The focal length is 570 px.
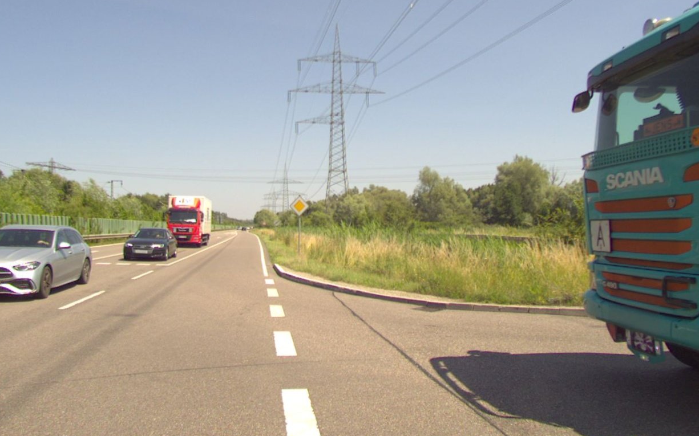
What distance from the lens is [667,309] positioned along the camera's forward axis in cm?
473

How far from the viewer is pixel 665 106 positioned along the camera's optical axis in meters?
4.83

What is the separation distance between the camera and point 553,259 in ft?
42.4

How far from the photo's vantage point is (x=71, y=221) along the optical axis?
119 feet

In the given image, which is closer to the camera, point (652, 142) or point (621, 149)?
point (652, 142)

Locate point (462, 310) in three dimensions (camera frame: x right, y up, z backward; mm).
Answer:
(2085, -1685, -10801)

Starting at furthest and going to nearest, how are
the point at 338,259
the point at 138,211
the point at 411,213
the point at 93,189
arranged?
the point at 138,211
the point at 93,189
the point at 411,213
the point at 338,259

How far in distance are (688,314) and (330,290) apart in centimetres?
1029

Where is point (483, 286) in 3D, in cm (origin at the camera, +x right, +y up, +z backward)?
(273, -138, -1195)

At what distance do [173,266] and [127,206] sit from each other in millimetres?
52310

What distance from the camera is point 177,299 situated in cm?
1203

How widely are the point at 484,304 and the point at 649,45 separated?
7160 mm

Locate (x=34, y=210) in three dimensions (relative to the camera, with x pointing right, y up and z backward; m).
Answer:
(-21.24, 0.52, -37.02)

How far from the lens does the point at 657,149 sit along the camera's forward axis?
4766 mm

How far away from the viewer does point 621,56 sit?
530 cm

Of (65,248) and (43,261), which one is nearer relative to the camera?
(43,261)

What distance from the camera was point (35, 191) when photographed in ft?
127

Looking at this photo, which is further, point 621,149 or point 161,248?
point 161,248

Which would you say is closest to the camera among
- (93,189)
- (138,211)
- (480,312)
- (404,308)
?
(480,312)

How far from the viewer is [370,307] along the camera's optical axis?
11.5 m

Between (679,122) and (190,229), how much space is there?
36.3m

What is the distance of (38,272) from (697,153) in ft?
36.3

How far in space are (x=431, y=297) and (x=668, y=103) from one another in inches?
323
